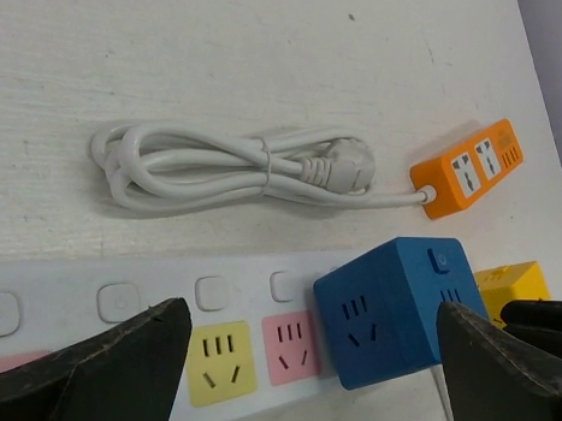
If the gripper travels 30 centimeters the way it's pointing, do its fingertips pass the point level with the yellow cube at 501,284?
Yes.

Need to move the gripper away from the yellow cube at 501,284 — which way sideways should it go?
Left.

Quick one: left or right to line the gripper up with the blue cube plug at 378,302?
Right.

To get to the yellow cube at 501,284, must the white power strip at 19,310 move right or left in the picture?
Right.

